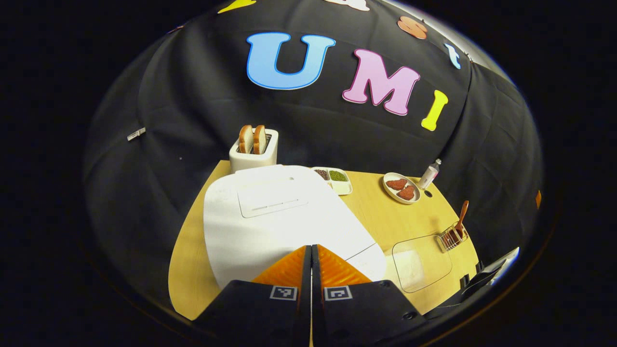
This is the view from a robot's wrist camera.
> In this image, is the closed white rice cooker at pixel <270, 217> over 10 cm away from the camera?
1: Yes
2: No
1
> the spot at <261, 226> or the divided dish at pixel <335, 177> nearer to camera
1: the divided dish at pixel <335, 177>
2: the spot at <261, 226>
2
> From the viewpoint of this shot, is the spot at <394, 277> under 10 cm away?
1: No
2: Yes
1
